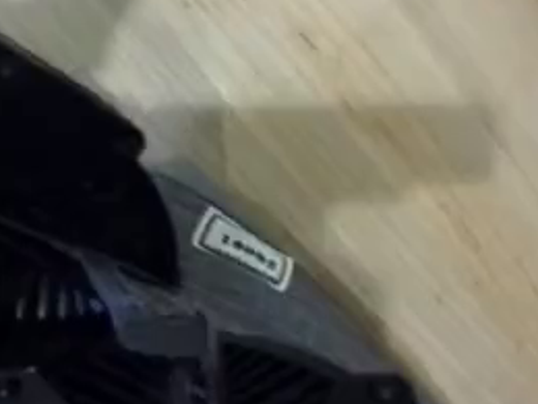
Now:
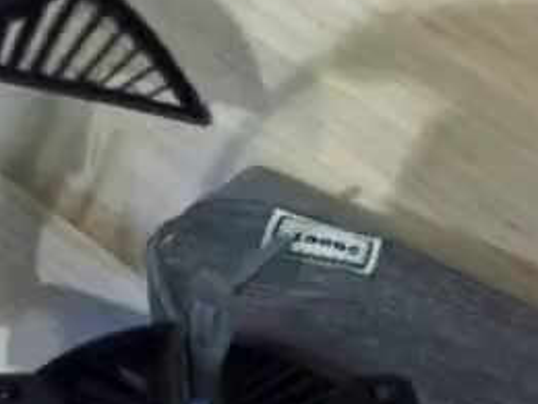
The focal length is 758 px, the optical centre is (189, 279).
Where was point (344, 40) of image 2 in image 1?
[272, 93]
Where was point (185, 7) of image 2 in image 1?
[137, 12]
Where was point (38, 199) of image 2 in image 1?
out of view
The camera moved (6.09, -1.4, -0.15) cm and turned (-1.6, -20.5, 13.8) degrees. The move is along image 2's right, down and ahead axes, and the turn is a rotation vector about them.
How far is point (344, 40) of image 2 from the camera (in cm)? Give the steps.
Same point in image 1: (272, 93)
Lens distortion: small
With the camera's turn undone = (272, 93) rotated by (1.6, 20.5, -13.8) degrees = (512, -1)
Disparity in x = 512 - 344 = 168 px
Pixels from centre = 512 - 189 = 323 px
Depth = (focal length * move right - pixels from centre * move ahead) / disparity = (758 * 6.09 - 323 * (-0.15)) / 168 = (4616.22 - (-48.45)) / 168 = 4664.67 / 168 = 27.8 cm
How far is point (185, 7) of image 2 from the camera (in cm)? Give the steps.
Same point in image 1: (137, 12)
Lens distortion: small
With the camera's turn undone = (137, 12) rotated by (1.6, 20.5, -13.8) degrees = (344, -32)
Disparity in x = 344 - 185 = 159 px
Pixels from centre = 344 - 189 = 155 px
Depth = (focal length * move right - pixels from centre * move ahead) / disparity = (758 * 6.09 - 155 * (-0.15)) / 159 = (4616.22 - (-23.25)) / 159 = 4639.47 / 159 = 29.2 cm
